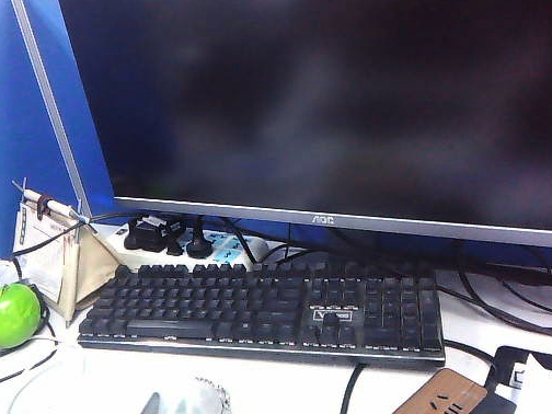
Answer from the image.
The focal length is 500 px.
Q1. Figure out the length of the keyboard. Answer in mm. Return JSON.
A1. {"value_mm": 423}

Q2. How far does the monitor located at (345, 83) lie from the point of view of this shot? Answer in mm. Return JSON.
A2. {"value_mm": 466}

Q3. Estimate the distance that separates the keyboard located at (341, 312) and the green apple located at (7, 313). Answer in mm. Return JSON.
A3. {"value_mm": 414}

